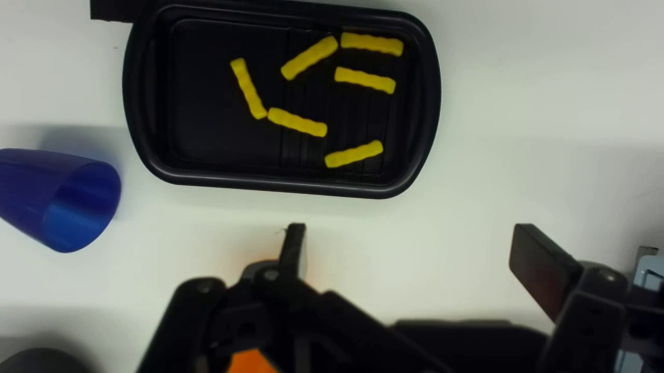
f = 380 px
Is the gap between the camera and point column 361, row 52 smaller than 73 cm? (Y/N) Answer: Y
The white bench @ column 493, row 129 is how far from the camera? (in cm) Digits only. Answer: 35.6
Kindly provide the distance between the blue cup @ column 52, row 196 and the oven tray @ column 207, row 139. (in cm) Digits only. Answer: 12.4
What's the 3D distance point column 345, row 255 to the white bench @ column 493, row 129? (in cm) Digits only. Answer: 18.4
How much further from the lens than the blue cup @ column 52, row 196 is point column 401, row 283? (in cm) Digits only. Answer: 10.8
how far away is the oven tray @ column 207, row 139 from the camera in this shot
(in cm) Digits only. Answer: 34.6
